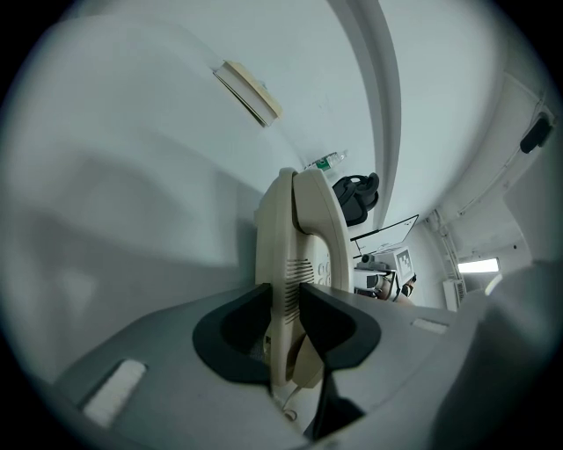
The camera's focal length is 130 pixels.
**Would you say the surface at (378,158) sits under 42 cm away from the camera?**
No

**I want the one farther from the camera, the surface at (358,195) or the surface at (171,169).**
surface at (358,195)

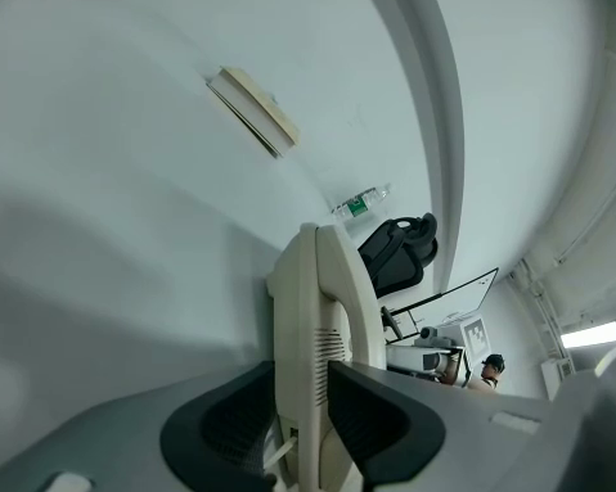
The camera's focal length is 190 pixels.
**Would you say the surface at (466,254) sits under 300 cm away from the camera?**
Yes

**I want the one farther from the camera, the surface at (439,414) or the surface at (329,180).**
surface at (329,180)

